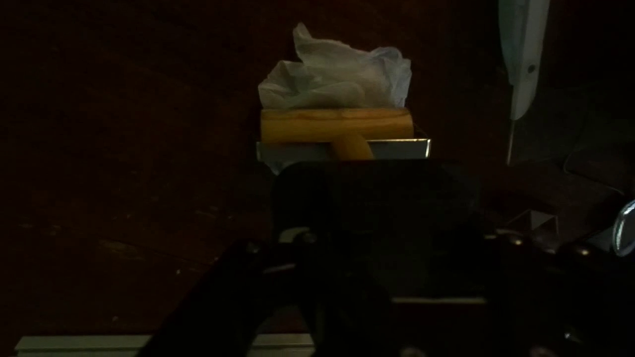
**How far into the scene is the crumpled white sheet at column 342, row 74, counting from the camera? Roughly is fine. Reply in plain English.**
The distance from the camera to the crumpled white sheet at column 342, row 74 is 27cm.

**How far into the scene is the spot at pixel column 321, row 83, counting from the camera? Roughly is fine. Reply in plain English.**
The distance from the camera to the spot at pixel column 321, row 83 is 27cm.

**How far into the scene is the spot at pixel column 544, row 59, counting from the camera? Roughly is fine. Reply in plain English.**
The distance from the camera to the spot at pixel column 544, row 59 is 29cm.

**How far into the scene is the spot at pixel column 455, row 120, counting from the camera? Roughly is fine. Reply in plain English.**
The distance from the camera to the spot at pixel column 455, row 120 is 32cm.

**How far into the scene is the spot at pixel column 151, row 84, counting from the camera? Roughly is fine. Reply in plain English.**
The distance from the camera to the spot at pixel column 151, row 84 is 27cm.

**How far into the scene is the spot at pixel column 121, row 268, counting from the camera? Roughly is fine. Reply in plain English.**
The distance from the camera to the spot at pixel column 121, row 268 is 34cm.

